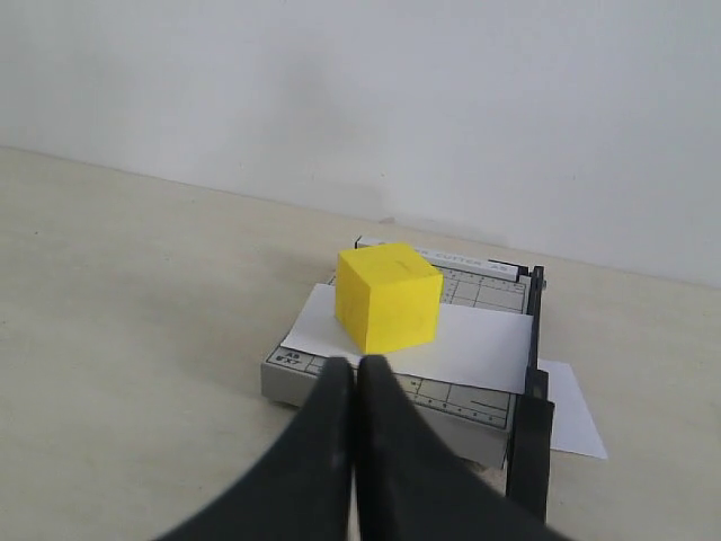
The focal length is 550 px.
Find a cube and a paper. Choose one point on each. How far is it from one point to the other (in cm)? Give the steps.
Cube: pixel (389, 287), depth ≈ 39.1 cm
Paper: pixel (575, 434), depth ≈ 40.4 cm
Offset across the image ≈ 17.1 cm
Depth offset = 40.4 - 39.1 = 1.3 cm
Total distance = √(offset across the image² + depth offset²) = √(17.1² + 1.3²) = 17.1 cm
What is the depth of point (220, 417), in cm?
40.1
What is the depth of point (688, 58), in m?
0.539
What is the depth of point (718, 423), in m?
0.422
